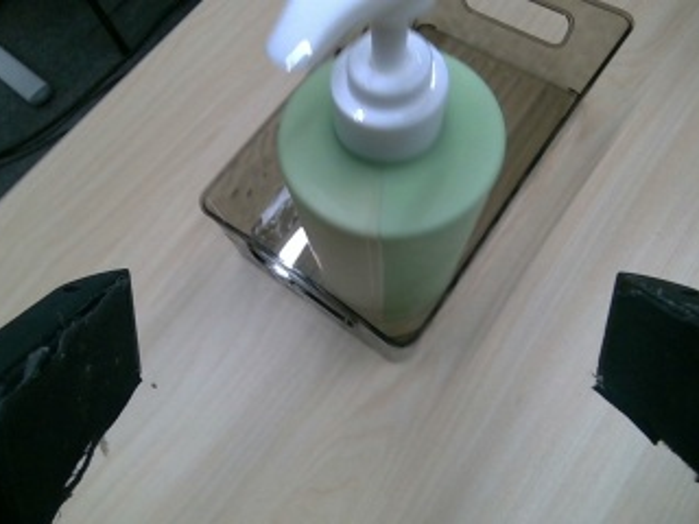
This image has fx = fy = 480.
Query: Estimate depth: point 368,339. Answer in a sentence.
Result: It's about 12.1 in away.
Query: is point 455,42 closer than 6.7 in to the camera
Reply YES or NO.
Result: NO
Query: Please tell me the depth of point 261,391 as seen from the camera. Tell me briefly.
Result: Roughly 12.6 in.
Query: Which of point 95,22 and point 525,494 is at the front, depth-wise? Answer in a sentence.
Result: The closer one is point 525,494.
